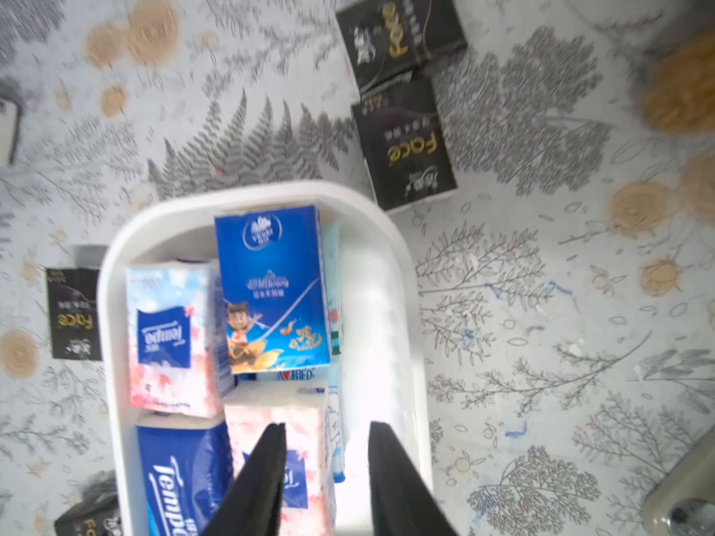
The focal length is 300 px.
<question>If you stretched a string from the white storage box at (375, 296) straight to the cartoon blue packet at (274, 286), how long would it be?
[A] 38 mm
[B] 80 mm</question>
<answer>[B]</answer>
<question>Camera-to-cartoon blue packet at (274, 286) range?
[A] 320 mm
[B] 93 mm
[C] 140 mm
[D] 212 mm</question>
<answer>[C]</answer>
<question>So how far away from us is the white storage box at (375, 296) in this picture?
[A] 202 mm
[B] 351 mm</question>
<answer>[A]</answer>
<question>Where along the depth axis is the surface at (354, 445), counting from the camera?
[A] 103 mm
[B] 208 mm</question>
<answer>[B]</answer>
